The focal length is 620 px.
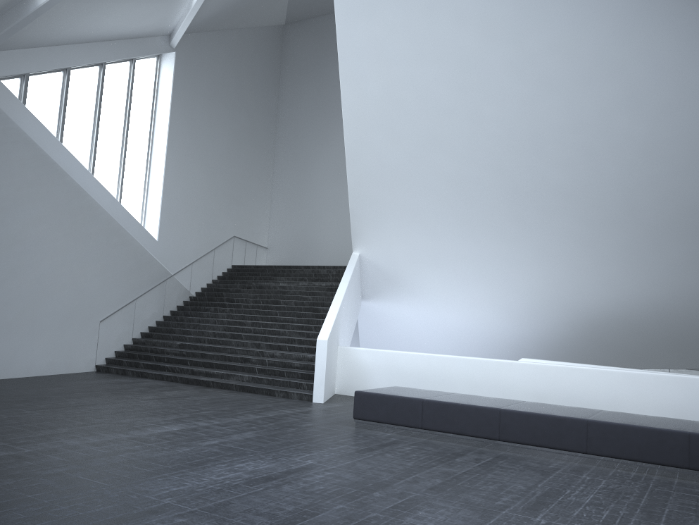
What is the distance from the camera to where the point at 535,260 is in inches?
576

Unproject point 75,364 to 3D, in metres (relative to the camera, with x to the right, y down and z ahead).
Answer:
(-6.68, 2.49, 15.21)

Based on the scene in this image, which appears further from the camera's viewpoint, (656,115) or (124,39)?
(124,39)

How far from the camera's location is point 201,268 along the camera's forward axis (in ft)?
69.7

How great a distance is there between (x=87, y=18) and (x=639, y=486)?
13.7 metres

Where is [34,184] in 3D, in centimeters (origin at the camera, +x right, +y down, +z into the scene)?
(-692, -170, 1367)

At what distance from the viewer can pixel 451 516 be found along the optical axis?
5.38 m

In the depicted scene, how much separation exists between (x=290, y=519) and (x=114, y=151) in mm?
14684

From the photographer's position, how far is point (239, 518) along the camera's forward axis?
195 inches

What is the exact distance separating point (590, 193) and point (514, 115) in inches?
85.9

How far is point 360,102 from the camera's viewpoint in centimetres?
1416

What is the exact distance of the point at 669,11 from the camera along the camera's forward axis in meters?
9.38

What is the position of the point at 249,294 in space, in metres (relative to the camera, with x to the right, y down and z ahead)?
(-3.15, 1.02, 19.68)

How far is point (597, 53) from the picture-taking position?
1043 centimetres

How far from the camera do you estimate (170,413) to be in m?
9.96

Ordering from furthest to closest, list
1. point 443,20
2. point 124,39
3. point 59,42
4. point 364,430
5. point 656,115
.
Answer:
1. point 124,39
2. point 59,42
3. point 443,20
4. point 656,115
5. point 364,430

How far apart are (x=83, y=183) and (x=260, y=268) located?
858cm

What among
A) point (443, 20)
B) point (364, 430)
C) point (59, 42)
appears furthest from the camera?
point (59, 42)

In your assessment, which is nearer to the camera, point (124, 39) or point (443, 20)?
point (443, 20)

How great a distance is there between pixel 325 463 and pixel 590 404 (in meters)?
6.51

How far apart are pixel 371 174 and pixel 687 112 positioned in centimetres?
736

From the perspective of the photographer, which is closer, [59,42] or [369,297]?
[59,42]

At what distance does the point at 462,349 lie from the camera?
1901 cm
